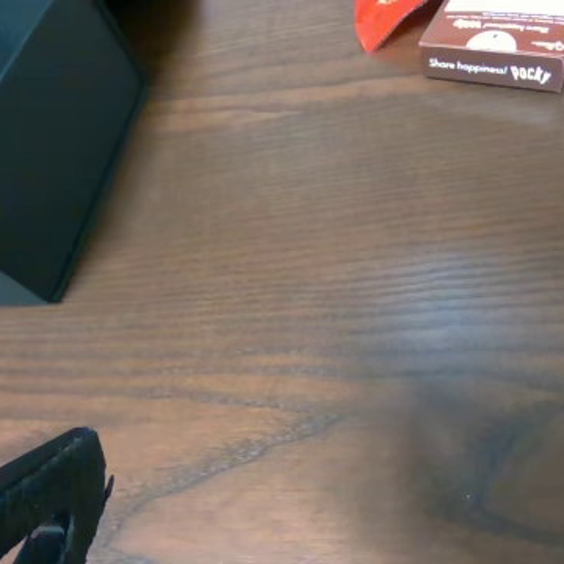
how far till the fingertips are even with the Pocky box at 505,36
Approximately 21.2 cm.
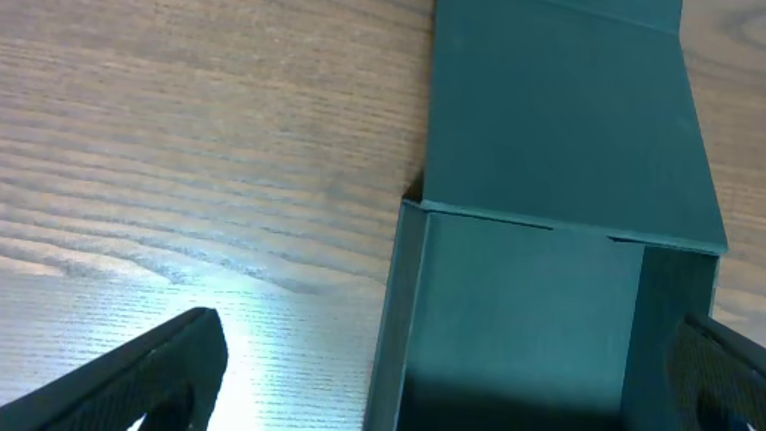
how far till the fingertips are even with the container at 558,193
Approximately 18.3 cm.
